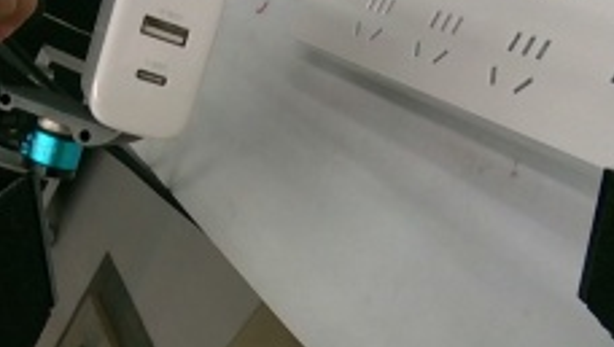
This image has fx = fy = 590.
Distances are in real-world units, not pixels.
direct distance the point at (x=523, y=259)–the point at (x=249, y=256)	15.9 cm.
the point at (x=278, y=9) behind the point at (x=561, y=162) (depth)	16.3 cm.
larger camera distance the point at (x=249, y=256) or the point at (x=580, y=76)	The point at (x=249, y=256).
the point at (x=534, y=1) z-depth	22.7 cm.
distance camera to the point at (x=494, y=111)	22.4 cm.
